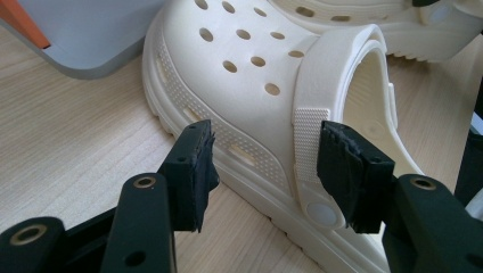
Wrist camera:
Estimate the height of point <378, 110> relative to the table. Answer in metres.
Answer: Its height is 0.064 m.
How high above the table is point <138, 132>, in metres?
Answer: Its height is 0.000 m.
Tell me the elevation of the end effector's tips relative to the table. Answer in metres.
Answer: The drop is 0.076 m.
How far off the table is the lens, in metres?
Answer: The camera is at 0.170 m.
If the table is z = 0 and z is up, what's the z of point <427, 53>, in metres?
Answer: Its height is 0.032 m.
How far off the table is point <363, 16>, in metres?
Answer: Its height is 0.040 m.
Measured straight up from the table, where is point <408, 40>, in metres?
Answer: It's 0.037 m up.
